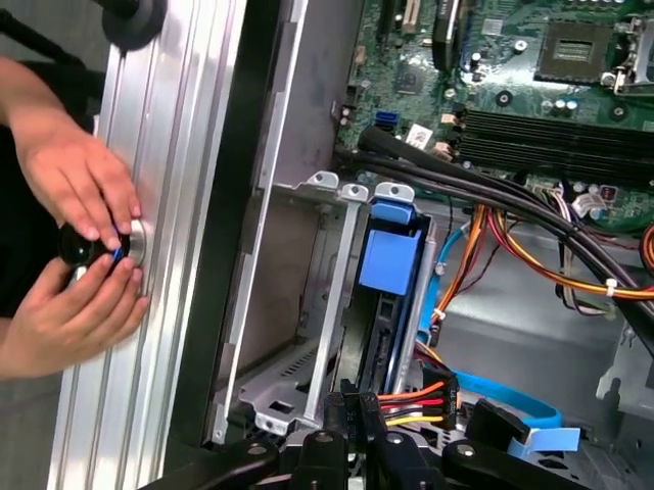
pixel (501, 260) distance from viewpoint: 31 cm.
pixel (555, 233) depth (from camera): 24 cm.
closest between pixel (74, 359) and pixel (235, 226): Pixel (235, 226).
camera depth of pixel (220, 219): 19 cm.
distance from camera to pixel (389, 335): 19 cm.
